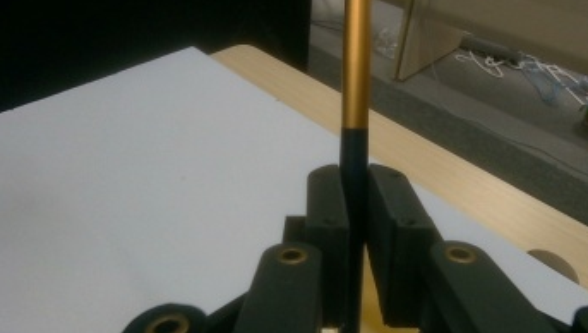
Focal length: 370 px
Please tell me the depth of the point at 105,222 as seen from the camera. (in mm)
337 mm
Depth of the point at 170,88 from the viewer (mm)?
489 mm
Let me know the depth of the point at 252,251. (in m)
0.316 m
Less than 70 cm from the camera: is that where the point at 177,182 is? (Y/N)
Y
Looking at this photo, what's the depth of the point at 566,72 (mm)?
1869 mm
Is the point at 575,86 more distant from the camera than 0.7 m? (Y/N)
Y
